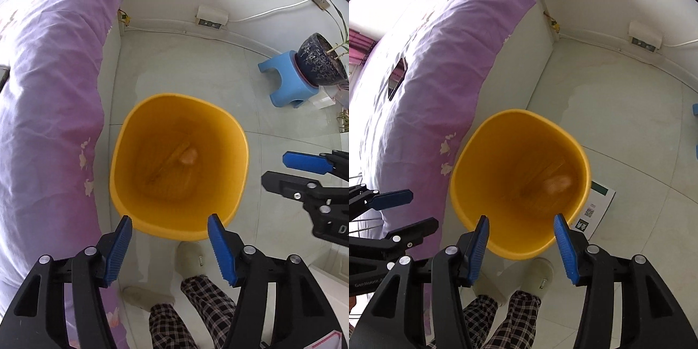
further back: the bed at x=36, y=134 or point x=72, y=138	point x=72, y=138
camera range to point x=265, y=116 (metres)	0.68
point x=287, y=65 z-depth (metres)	0.49
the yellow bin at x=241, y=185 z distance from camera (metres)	0.26
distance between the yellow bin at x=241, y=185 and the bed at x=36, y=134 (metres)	0.29
